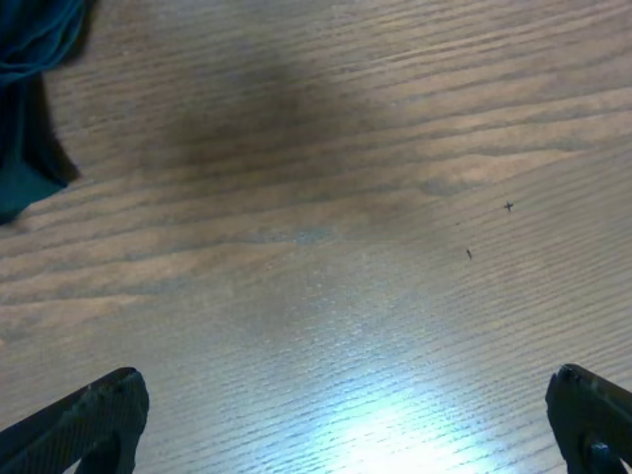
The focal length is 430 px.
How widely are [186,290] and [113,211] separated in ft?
0.197

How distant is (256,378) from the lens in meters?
0.237

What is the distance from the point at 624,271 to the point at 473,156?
0.117m

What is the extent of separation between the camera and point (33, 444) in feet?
0.215

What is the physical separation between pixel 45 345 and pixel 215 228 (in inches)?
4.25

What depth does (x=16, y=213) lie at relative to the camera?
0.243 m

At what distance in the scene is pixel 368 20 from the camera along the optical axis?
0.262 metres

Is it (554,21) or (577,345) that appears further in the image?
(554,21)

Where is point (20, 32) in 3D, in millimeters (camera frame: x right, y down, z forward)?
(-133, -92, 202)

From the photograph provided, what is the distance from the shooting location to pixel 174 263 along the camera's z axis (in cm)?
24.4

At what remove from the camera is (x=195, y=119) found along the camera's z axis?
253mm

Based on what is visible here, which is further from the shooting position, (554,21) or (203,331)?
(554,21)

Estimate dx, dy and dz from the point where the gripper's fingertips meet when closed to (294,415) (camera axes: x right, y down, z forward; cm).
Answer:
(-1.8, 6.4, 14.0)

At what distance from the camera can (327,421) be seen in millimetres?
234

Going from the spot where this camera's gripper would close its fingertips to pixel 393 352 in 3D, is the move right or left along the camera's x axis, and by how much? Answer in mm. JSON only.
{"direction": "right", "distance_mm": 37}

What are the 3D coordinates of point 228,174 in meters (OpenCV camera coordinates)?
(-0.049, -0.036, 0.250)

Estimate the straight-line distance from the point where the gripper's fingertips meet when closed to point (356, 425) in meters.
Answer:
0.157

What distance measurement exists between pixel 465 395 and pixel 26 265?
0.828 ft

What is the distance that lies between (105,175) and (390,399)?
0.203m

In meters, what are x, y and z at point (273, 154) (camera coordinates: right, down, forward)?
(-0.024, -0.048, 0.252)

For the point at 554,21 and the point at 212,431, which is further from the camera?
the point at 554,21

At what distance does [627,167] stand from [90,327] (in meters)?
0.331

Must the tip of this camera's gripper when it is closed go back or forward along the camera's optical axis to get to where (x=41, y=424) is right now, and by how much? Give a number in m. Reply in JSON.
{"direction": "back", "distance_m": 0.025}

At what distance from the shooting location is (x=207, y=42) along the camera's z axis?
10.19 inches

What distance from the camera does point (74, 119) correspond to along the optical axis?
0.827ft
